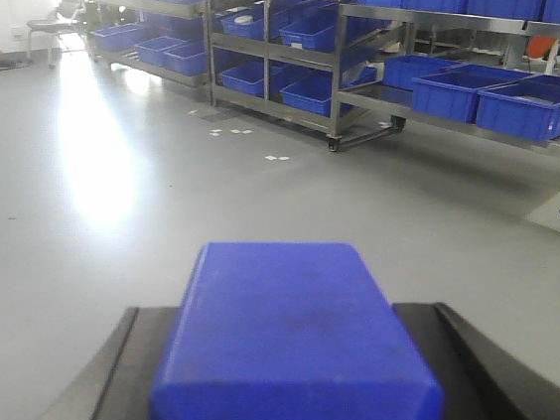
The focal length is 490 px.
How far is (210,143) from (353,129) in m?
0.934

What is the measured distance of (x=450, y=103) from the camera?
2272 mm

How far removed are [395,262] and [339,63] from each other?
1.343 meters

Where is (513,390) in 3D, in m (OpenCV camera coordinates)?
(0.038, 0.029, 0.080)

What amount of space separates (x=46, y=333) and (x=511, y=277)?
161.6 centimetres

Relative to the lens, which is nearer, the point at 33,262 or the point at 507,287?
the point at 507,287

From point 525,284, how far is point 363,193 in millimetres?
892

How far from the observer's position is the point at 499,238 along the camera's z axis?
6.769 feet

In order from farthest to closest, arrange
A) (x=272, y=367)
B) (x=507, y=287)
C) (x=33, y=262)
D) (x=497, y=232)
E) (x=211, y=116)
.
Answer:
1. (x=211, y=116)
2. (x=497, y=232)
3. (x=33, y=262)
4. (x=507, y=287)
5. (x=272, y=367)

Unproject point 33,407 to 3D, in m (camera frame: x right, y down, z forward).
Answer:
(-0.650, 0.521, 1.319)

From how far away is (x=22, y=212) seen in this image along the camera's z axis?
2266 millimetres

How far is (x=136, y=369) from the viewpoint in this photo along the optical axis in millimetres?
92

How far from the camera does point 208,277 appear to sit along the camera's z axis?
103mm

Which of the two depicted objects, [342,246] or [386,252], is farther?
[386,252]

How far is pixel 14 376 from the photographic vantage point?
141.2 centimetres

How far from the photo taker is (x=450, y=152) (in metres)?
2.954

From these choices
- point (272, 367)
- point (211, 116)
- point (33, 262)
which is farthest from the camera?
point (211, 116)

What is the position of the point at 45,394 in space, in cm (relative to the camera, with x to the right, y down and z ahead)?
(-63.6, 50.1, 135.5)

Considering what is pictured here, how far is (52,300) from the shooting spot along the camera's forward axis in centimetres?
171.2

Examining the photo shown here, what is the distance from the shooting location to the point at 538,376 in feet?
0.302

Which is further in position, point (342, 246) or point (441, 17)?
point (441, 17)

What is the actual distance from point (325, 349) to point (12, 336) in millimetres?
1739

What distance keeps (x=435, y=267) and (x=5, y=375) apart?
4.815 ft
